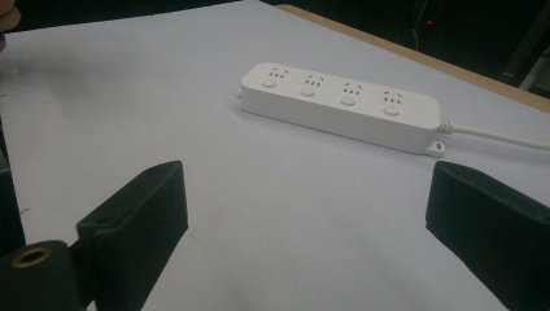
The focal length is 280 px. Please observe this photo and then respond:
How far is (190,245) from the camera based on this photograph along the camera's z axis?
188 millimetres

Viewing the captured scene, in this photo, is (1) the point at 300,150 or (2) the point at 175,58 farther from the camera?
(2) the point at 175,58

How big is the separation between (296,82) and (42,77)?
0.31m

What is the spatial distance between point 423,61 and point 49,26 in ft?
2.12

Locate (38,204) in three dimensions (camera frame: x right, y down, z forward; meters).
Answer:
(-0.173, 0.036, 0.205)

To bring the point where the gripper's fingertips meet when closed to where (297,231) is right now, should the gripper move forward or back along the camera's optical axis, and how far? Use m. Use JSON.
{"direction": "forward", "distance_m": 0.089}

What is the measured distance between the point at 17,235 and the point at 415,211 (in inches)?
11.18

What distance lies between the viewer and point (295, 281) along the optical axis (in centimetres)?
17.4

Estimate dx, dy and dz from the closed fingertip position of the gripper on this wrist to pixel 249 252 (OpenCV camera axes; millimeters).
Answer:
(-25, 58, 75)

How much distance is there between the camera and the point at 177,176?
82mm

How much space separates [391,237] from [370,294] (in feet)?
0.16

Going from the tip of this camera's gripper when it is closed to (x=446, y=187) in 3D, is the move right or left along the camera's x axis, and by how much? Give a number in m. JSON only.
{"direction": "right", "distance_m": 0.044}

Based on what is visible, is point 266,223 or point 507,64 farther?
point 507,64

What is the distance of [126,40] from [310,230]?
424 millimetres

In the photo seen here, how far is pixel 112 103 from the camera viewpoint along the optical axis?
0.31 metres

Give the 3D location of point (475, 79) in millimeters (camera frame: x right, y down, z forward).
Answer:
(313, -118, 436)

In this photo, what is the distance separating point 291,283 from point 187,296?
0.203 feet

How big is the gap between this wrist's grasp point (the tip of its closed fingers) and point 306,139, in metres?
0.17

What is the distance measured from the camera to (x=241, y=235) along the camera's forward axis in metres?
0.20

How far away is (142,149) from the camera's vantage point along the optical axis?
256 mm

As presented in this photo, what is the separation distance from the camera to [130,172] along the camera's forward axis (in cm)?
23.3

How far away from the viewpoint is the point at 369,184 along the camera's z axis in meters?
0.24

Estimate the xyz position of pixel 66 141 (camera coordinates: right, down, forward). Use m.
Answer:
(-0.191, -0.012, 0.257)

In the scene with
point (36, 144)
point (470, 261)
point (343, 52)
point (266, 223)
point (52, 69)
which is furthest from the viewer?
point (343, 52)

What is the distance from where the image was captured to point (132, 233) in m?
0.06

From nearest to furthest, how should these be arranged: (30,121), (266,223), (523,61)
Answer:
1. (266,223)
2. (30,121)
3. (523,61)

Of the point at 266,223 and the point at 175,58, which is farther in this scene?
the point at 175,58
